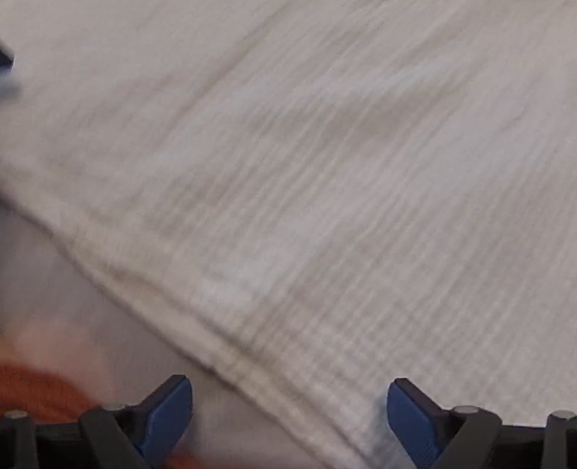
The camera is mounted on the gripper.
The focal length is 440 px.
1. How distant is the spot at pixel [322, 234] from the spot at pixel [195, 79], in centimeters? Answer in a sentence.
From the spot at pixel [195, 79] to the spot at pixel [322, 234] it is 10.3 cm.
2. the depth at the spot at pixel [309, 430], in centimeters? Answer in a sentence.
From the lens, the spot at pixel [309, 430] is about 16.4 cm away.
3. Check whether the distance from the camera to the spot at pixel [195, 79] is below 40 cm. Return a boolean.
True
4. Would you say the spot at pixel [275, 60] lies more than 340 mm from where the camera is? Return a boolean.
False
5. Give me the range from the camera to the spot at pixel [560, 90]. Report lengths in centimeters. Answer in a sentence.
From where the picture was taken, the spot at pixel [560, 90] is about 22.3 cm away.
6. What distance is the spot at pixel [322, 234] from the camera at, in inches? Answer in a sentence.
The distance from the camera to the spot at pixel [322, 234] is 7.5 in.
